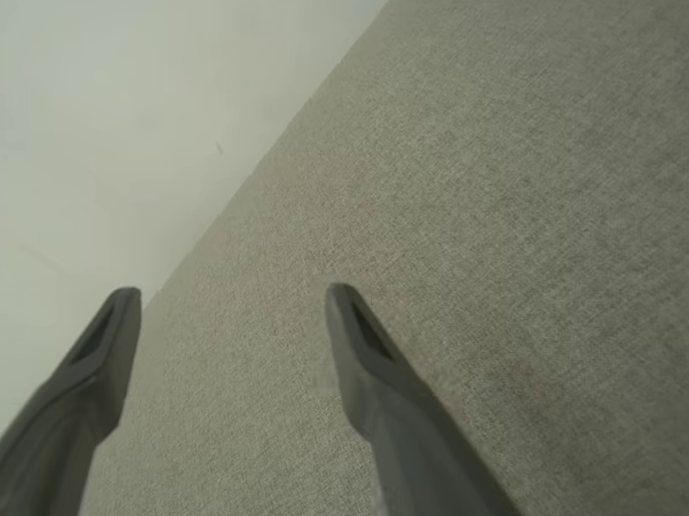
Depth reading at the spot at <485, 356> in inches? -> 6.5 inches
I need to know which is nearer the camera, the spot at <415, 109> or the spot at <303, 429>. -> the spot at <303, 429>
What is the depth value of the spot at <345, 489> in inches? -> 6.8 inches
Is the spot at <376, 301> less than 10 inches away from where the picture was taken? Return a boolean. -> true
